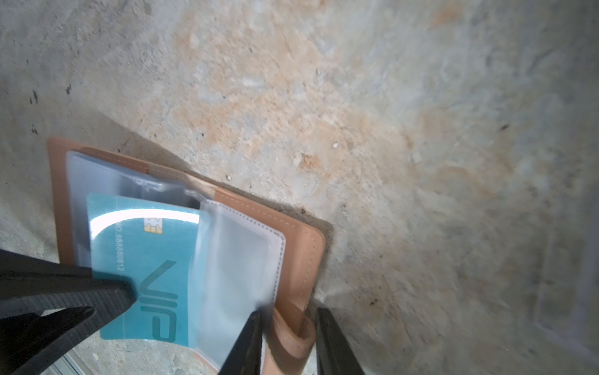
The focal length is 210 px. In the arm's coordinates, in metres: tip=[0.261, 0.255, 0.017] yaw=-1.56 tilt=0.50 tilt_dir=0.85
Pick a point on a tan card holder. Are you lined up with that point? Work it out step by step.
Tan card holder: at (301, 259)
Spot straight below the gripper: (292, 318)
Gap right in the picture ~ 0.003 m
Gap up in the picture ~ 0.027 m
Picture right, in the arm's axes = (cos(yaw), sin(yaw)) = (cos(-1.56), sin(-1.56)) = (0.011, -1.000)
Picture up, in the arm's axes = (-sin(yaw), cos(yaw)) = (1.000, 0.011)
Move = gap right * picture right + gap up * picture up = 0.003 * (0.011, -1.000) + 0.027 * (1.000, 0.011) = (0.027, -0.003) m
New position = tip + move = (0.261, 0.255) + (0.027, -0.003) = (0.288, 0.252) m
Distance to move = sqrt(0.027**2 + (-0.003)**2) = 0.027 m
Lined up (within 0.02 m)? 0.027 >= 0.02, so no
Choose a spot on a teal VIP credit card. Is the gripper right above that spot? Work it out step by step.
Teal VIP credit card: at (153, 272)
Spot straight below the gripper: (292, 318)
Gap right in the picture ~ -0.077 m
Gap up in the picture ~ 0.011 m
Picture right, in the arm's axes = (cos(yaw), sin(yaw)) = (cos(-1.56), sin(-1.56)) = (0.011, -1.000)
Picture up, in the arm's axes = (-sin(yaw), cos(yaw)) = (1.000, 0.011)
Move = gap right * picture right + gap up * picture up = -0.077 * (0.011, -1.000) + 0.011 * (1.000, 0.011) = (0.010, 0.077) m
New position = tip + move = (0.261, 0.255) + (0.010, 0.077) = (0.271, 0.332) m
Distance to move = sqrt(0.010**2 + 0.077**2) = 0.078 m
Lined up (within 0.02 m)? 0.078 >= 0.02, so no
